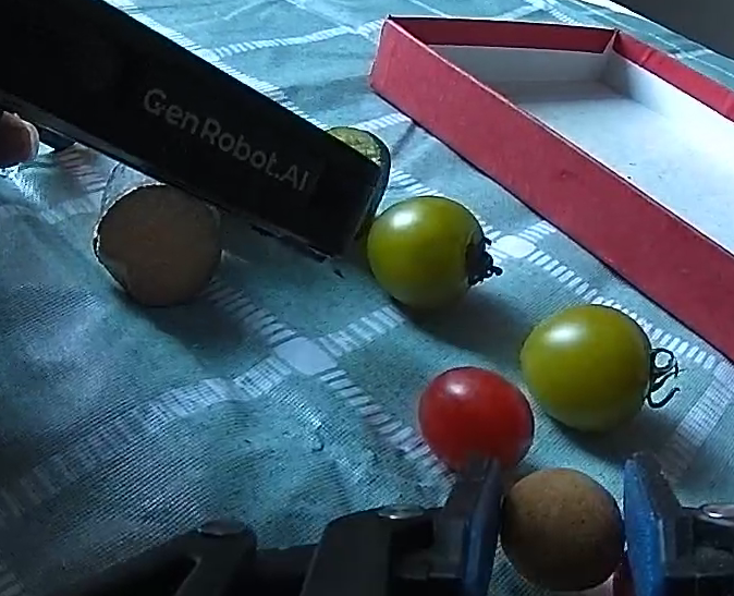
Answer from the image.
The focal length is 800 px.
From where the picture was taken, the longan @ <561, 525> is about five inches away.
The z-distance from the camera to the point at <175, 401> is seven inches.
From the viewpoint of this photo, the point at <196, 108> is five inches away.
